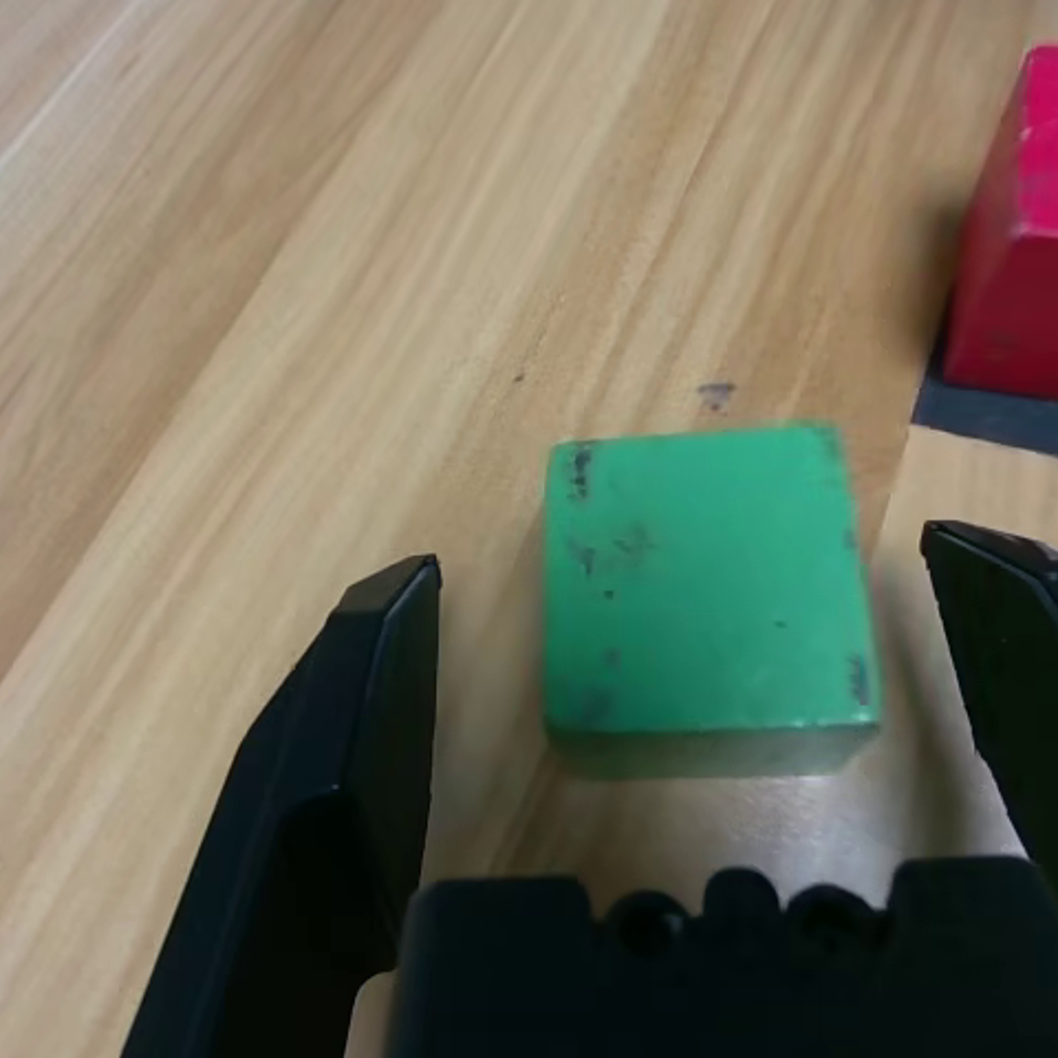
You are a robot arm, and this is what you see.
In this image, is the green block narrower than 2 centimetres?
no

